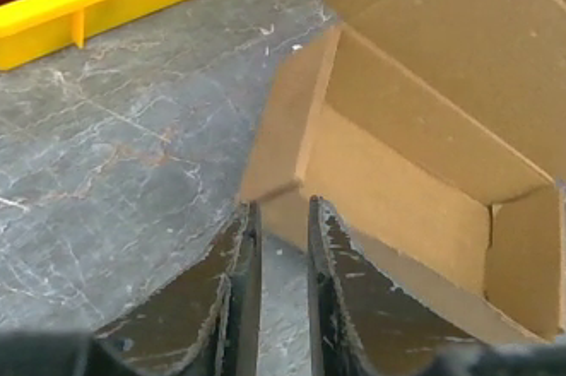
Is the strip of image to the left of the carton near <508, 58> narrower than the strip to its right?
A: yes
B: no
B
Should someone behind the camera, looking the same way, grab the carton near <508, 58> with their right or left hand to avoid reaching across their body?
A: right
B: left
A
